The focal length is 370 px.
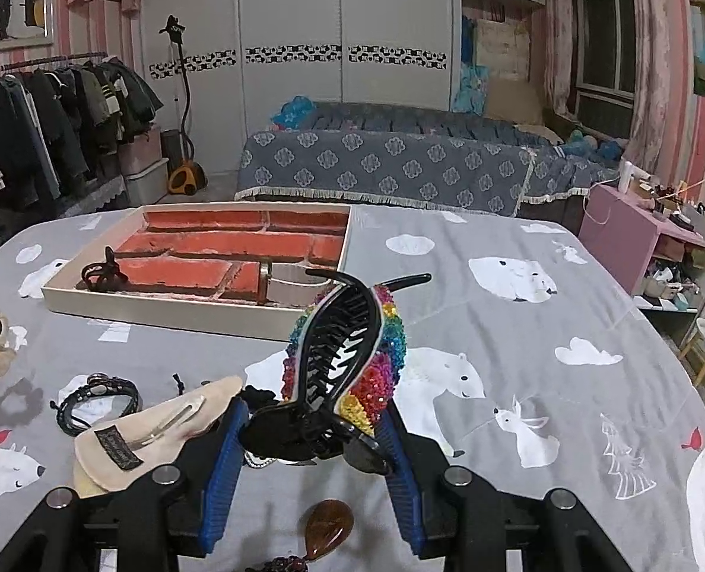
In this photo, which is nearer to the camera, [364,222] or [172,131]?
[364,222]

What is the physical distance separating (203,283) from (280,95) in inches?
127.21

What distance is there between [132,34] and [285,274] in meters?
3.829

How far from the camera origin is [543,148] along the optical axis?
1.738 metres

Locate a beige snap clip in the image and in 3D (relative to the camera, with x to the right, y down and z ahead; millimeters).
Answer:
[153, 435], at (-117, 89, 182)

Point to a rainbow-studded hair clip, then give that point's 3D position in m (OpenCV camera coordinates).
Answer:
(346, 354), at (-0.002, 0.022, 0.118)

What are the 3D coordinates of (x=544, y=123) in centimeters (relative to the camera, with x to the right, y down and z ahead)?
(186.6, -156.7, 291.1)

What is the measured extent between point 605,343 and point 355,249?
304 mm

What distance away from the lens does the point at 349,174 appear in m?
1.484

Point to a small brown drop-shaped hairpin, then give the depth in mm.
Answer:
(313,551), 150 mm

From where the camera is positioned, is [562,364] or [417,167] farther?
[417,167]

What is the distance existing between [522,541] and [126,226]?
563 mm

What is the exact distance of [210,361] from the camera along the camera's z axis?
0.273 meters

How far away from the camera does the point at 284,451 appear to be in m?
0.097

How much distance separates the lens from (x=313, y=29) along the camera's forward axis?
2.704 metres

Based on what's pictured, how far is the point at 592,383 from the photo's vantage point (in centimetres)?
25.9

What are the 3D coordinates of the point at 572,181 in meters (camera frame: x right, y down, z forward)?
(1.075, -0.520, 1.490)

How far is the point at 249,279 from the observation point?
377mm

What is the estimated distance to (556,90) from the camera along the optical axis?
8.306ft

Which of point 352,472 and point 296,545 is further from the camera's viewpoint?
point 352,472
